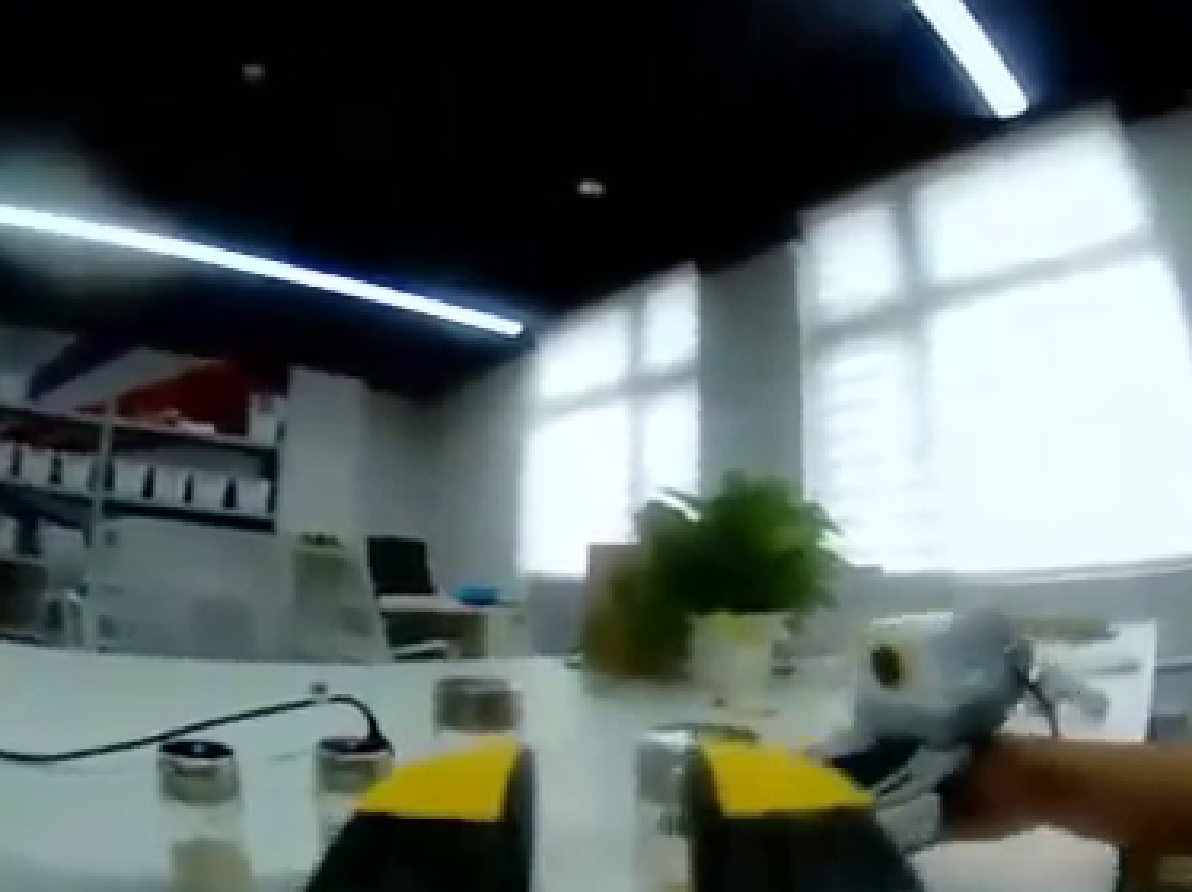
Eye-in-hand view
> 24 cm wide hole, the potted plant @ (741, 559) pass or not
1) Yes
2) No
2) No
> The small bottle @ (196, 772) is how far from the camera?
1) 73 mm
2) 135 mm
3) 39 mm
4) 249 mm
4) 249 mm
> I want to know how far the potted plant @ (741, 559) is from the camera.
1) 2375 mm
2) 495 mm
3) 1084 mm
3) 1084 mm
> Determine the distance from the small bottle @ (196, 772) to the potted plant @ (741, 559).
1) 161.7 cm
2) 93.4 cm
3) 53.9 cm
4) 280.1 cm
2) 93.4 cm
